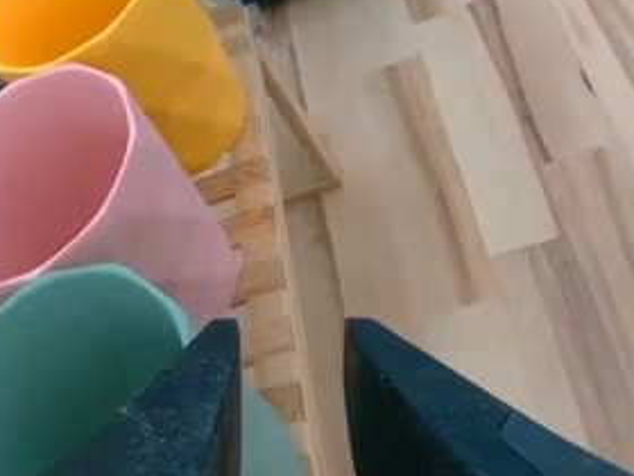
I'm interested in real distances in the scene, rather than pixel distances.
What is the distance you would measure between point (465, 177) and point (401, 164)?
0.045m

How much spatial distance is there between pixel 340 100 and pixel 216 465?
495 millimetres

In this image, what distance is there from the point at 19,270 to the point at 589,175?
1.111ft

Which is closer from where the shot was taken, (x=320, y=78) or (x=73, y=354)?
(x=73, y=354)

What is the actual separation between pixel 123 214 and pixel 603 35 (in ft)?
1.291

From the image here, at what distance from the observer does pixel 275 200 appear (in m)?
0.317

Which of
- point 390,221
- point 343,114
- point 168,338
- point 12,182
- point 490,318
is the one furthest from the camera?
point 343,114

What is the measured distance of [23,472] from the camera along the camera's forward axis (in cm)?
21.9

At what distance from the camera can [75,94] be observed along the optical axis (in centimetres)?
25.5

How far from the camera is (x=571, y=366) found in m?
0.411

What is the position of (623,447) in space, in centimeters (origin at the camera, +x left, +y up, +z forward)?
(-15.1, -10.4, 38.5)

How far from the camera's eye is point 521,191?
46.8 cm

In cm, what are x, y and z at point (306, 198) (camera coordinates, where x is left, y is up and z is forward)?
(0.9, 2.8, 52.1)

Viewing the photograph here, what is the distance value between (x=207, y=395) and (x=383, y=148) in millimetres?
451

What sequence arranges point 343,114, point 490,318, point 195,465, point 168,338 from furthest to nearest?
point 343,114, point 490,318, point 168,338, point 195,465

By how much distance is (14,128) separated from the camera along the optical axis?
260mm

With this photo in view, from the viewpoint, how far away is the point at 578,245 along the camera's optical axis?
441 mm

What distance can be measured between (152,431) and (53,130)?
0.221 meters

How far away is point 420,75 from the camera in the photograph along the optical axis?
1.762 ft

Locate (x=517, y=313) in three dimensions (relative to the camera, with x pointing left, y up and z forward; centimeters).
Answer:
(-11.2, -4.3, 43.4)

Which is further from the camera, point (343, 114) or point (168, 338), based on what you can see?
point (343, 114)

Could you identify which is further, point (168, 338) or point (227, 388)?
point (168, 338)

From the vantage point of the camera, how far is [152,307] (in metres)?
0.203
